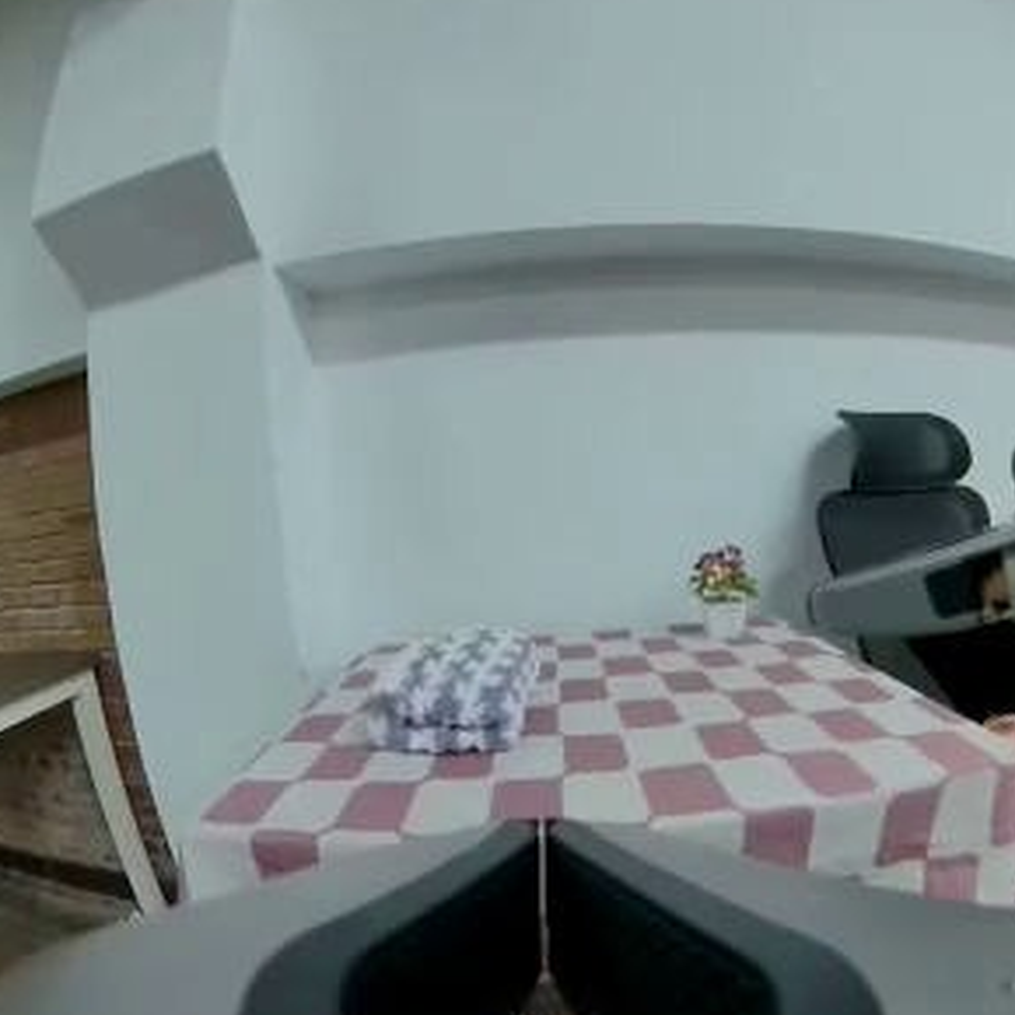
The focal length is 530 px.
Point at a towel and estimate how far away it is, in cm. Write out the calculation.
Position in the image: (453, 691)
Edges: (372, 689), (530, 689)
Size in pixels = 530 − 372 = 158 px
True size ≈ 17.4 cm
Distance = focal length × true size ÷ size in pixels = 530 × 17.4 ÷ 158 = 58.4 cm
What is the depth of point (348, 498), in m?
1.022
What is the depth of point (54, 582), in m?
1.071
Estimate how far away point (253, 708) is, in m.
0.882
